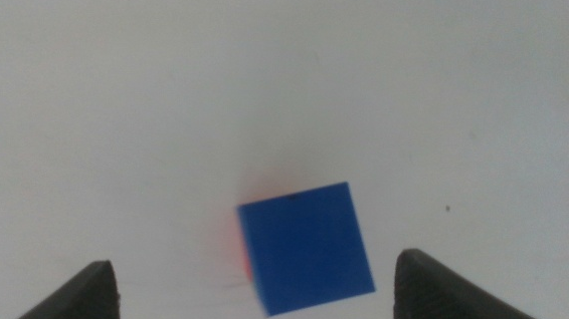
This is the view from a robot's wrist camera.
How far is the blue cube near (306, 252) from the end of the gripper fingers?
a. 5.4 centimeters b. 20.3 centimeters c. 10.5 centimeters d. 39.3 centimeters
c. 10.5 centimeters
